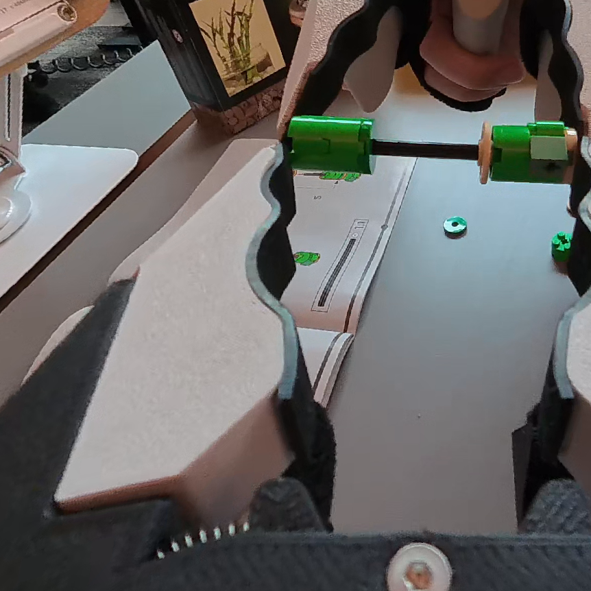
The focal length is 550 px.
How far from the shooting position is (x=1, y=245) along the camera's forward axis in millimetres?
488

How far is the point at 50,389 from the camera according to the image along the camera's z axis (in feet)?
0.283

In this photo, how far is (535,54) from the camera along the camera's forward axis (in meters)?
0.182

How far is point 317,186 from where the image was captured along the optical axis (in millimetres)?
432

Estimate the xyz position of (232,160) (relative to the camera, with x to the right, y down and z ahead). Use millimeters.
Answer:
(-50, -119, 489)

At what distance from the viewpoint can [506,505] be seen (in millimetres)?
245

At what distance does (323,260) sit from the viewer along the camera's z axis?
1.229ft

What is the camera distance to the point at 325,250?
381 mm

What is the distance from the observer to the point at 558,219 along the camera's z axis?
0.335 metres

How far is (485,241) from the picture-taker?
34.4 cm
